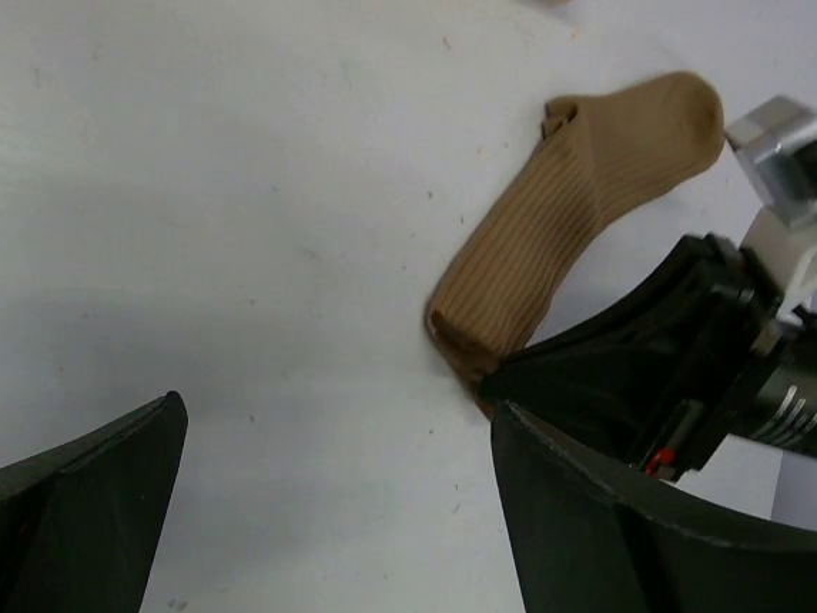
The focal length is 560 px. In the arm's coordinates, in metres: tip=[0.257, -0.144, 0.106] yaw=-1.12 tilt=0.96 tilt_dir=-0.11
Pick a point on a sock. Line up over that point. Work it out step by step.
Sock: pixel (615, 150)
Where the gripper would land: (200, 366)
Error right in the picture ≈ 0.269 m
Error up in the picture ≈ 0.121 m
Picture right, in the arm's axes = (cos(yaw), sin(yaw)) = (cos(-1.12), sin(-1.12)) = (0.436, -0.900)
Picture up, in the arm's axes = (-sin(yaw), cos(yaw)) = (0.900, 0.436)
Move = error right · picture right + error up · picture up = 0.269 · (0.436, -0.900) + 0.121 · (0.900, 0.436) = (0.226, -0.189) m
Goal = tip + move = (0.257, -0.144) + (0.226, -0.189) = (0.483, -0.333) m
Length of the move = √(0.226² + (-0.189)²) = 0.295 m
Lined up already (within 0.02 m)? 0.295 ≥ 0.02, so no
